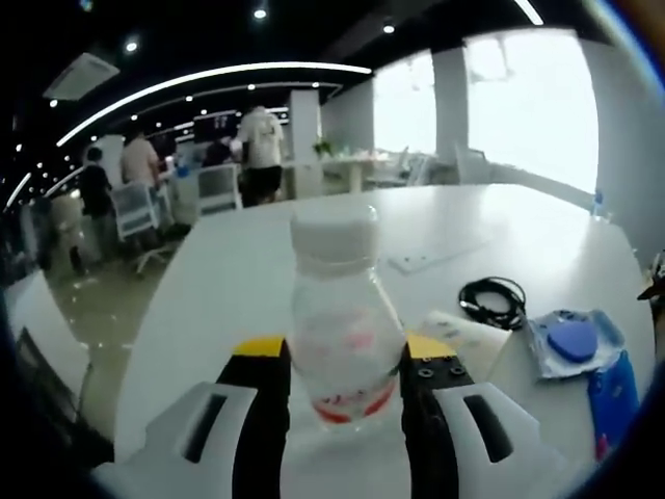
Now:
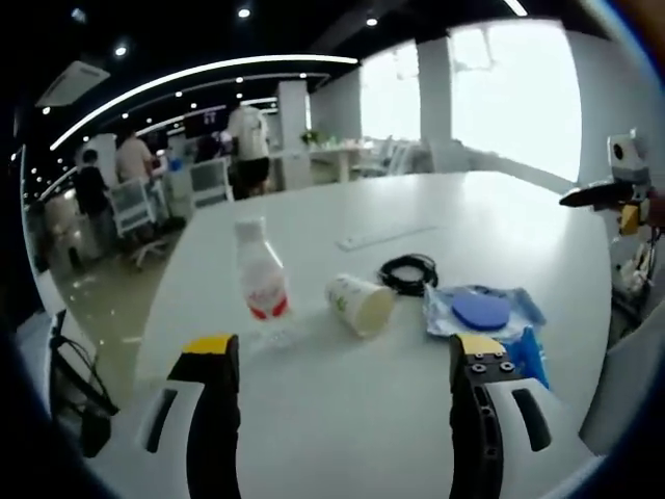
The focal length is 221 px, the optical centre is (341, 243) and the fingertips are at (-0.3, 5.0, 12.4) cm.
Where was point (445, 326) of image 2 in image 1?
[552, 366]
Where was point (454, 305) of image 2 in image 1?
[551, 336]
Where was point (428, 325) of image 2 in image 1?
[541, 367]
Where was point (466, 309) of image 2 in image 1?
[563, 340]
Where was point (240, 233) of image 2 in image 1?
[298, 247]
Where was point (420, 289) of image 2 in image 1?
[512, 322]
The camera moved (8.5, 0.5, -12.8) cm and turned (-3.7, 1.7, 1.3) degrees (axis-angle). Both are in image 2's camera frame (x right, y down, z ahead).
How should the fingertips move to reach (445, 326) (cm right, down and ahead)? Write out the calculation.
Match in image 1: (552, 366)
Lens distortion: too large to triangulate
Depth by eye ≈ 26.6 cm
Right of the camera ≈ 14.3 cm
Down from the camera ≈ 11.5 cm
From the fingertips = (right, down, depth) − fingertips = (14.3, 11.5, 26.6) − (-0.3, 5.0, 12.4) = (14.6, 6.5, 14.2) cm
Between the fingers? no
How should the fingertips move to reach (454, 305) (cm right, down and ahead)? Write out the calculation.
Match in image 1: (551, 336)
Lens distortion: too large to triangulate
Depth by eye ≈ 30.0 cm
Right of the camera ≈ 17.4 cm
Down from the camera ≈ 9.5 cm
From the fingertips = (right, down, depth) − fingertips = (17.4, 9.5, 30.0) − (-0.3, 5.0, 12.4) = (17.7, 4.5, 17.6) cm
Between the fingers? no
